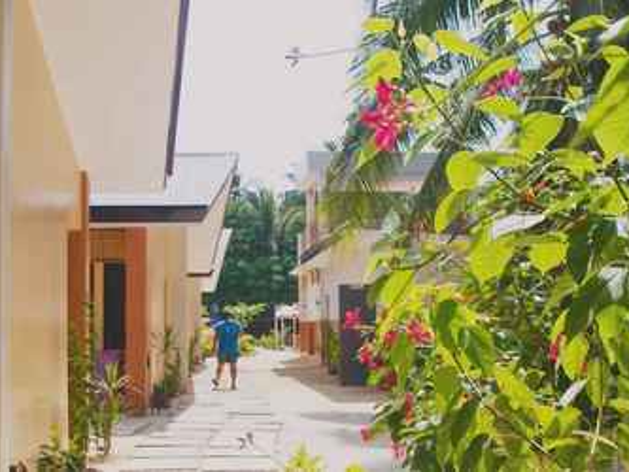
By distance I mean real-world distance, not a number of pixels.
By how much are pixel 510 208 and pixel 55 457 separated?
4.92 m

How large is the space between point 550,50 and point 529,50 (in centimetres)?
633

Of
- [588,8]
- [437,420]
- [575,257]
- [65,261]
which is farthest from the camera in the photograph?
[588,8]

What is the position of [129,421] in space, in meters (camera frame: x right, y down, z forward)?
(-2.10, 2.11, 14.47)

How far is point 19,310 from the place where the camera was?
5.60m

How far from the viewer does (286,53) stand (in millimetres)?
2237

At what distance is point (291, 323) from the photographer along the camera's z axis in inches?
2031

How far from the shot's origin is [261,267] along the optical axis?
4954 cm

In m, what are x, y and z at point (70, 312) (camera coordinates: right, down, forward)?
(-1.98, 0.62, 10.39)

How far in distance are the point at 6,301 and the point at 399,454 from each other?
175 cm

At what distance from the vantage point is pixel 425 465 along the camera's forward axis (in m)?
2.95

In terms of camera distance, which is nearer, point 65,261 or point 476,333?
point 476,333

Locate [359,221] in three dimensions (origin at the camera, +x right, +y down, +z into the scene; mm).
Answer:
(465, -145, 13018)

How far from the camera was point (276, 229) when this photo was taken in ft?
166

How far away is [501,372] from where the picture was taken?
221 centimetres

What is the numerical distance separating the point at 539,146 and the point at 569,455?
33.3 inches

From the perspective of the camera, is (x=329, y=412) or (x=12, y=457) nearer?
(x=12, y=457)

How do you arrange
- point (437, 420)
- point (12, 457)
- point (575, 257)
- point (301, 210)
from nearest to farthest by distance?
point (575, 257) → point (437, 420) → point (12, 457) → point (301, 210)

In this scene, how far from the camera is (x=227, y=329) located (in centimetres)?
2117

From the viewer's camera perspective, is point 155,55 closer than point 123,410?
Yes

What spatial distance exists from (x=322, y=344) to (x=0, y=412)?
25.0 meters

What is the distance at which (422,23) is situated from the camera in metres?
11.3

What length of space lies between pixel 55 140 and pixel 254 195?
4591cm
